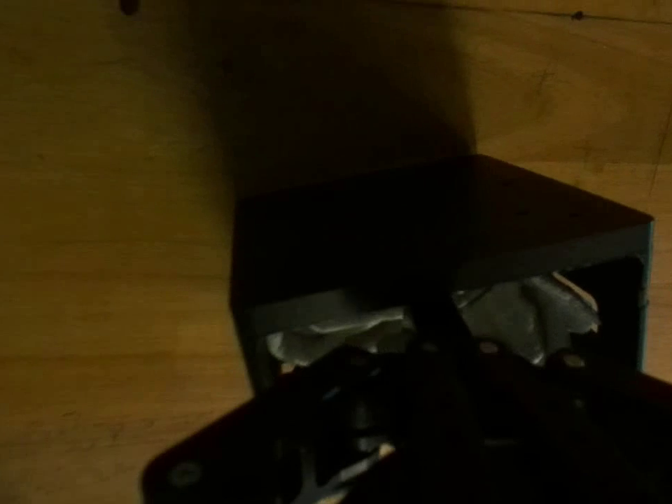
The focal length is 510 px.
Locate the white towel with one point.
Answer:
[508,315]

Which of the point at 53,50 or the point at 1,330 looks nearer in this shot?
the point at 53,50

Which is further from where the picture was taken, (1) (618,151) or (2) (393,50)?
(1) (618,151)

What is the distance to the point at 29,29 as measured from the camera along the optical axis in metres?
0.23

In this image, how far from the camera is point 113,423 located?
309mm

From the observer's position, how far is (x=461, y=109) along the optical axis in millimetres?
270

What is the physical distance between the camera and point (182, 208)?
0.878ft

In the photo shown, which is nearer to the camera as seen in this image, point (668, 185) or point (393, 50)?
point (393, 50)

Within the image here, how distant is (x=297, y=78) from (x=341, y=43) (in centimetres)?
2.7

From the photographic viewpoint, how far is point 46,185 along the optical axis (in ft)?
0.83

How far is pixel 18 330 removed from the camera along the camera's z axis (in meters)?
0.28

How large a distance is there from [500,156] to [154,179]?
184mm

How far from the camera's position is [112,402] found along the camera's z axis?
30.4cm

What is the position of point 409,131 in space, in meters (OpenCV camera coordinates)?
(0.038, -0.064, 0.270)

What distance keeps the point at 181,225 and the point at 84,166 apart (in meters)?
0.05

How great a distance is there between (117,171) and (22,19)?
7.5cm

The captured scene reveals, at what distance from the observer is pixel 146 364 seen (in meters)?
0.30

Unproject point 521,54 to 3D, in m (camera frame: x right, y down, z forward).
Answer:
(0.095, -0.101, 0.264)
